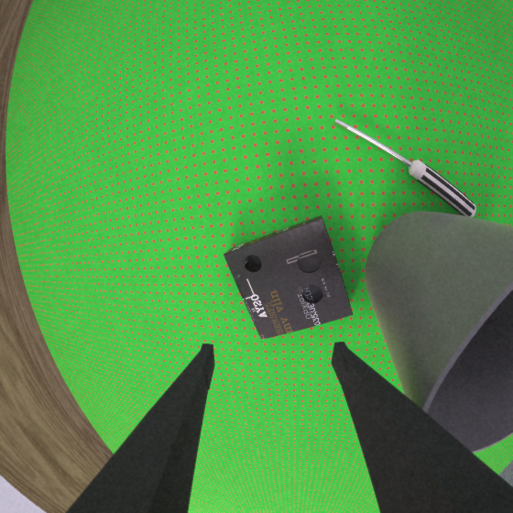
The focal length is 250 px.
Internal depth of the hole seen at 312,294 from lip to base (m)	0.007
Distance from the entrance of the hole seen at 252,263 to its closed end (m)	0.012
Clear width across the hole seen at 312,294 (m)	0.015
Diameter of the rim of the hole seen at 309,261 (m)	0.017
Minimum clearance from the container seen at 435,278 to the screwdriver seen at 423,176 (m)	0.010
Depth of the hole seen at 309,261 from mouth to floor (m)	0.003
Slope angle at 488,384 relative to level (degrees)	89
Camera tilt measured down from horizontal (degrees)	71
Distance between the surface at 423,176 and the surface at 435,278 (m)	0.106
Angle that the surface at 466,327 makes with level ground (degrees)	89
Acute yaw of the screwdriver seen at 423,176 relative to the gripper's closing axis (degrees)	25
